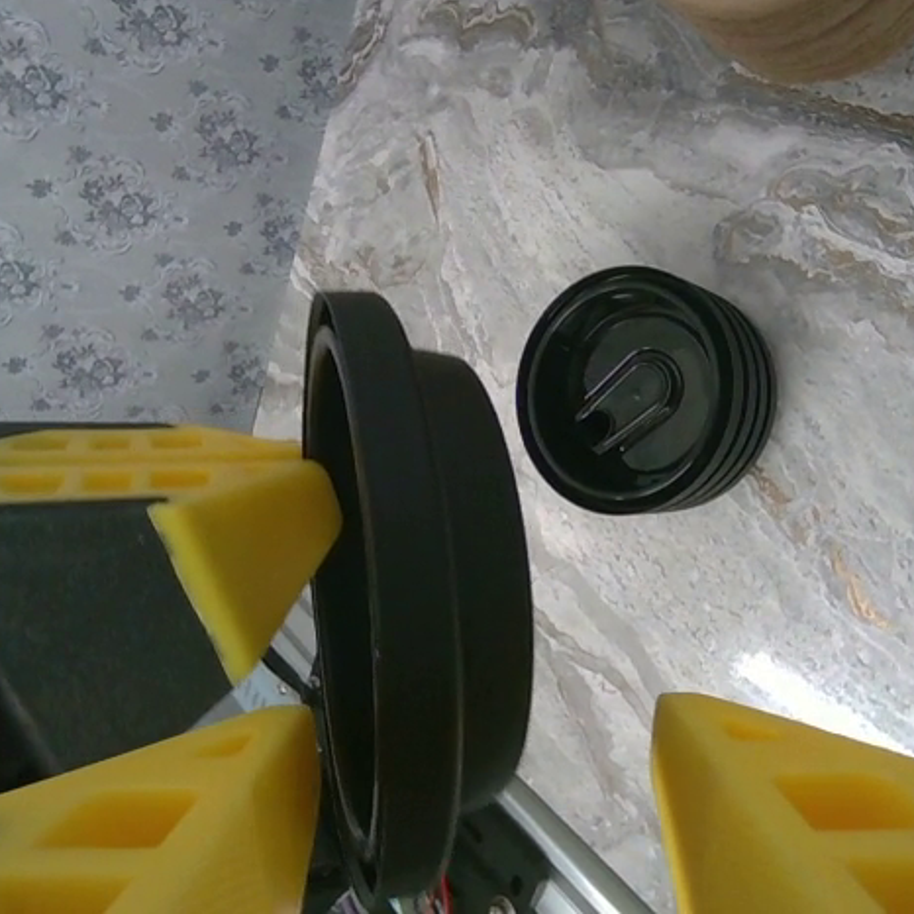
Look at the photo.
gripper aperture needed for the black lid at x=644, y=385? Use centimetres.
About 9.5 centimetres.
